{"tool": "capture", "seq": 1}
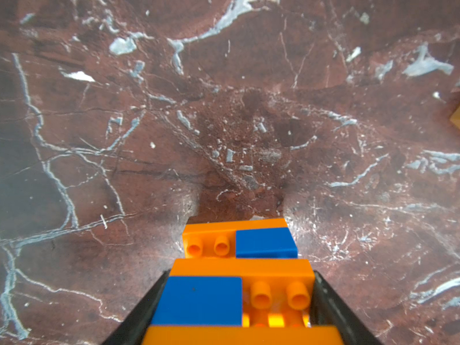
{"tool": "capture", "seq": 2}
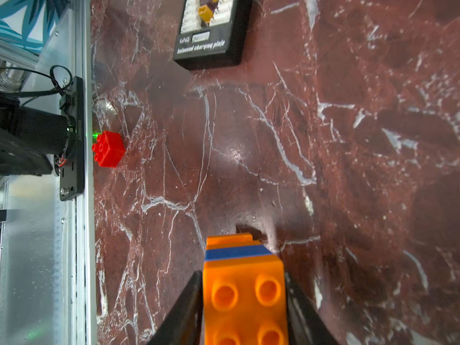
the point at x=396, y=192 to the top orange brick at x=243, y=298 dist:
9.1 centimetres
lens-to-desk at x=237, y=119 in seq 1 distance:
10.7 centimetres
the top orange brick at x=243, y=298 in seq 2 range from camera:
7.3 centimetres
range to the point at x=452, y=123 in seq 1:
10.4 centimetres
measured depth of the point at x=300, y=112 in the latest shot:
12.9 centimetres
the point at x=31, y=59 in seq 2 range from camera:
55.2 centimetres
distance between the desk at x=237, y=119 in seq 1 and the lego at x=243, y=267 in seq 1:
7.1 centimetres
